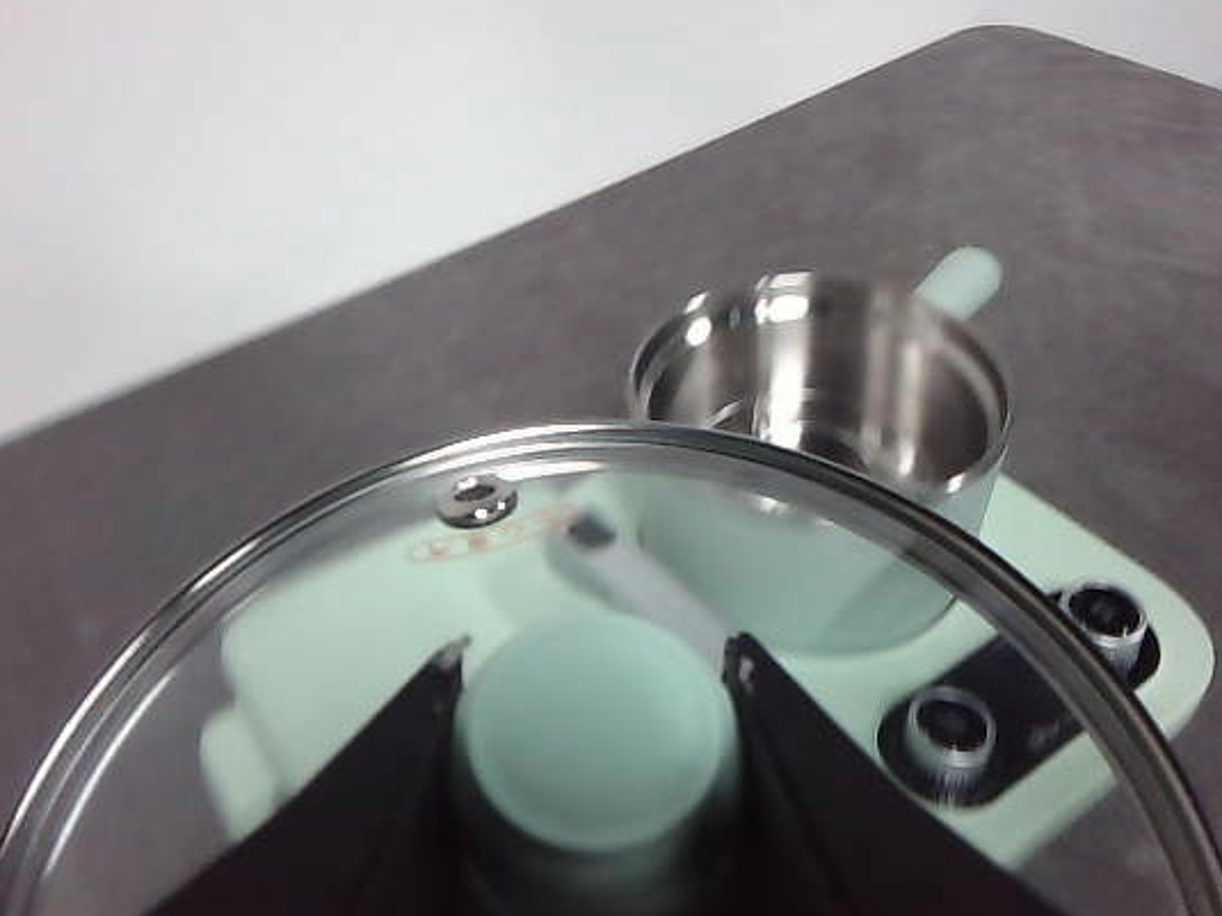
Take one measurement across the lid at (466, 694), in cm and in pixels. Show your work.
True size ~ 15.5 cm
Edge pixels: (89, 696), (1130, 692)
Size in the image = sqrt((1130 - 89)**2 + (696 - 692)**2) = 1041 px
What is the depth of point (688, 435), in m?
0.188
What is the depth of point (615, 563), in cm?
18.5
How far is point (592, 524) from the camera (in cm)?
18.6
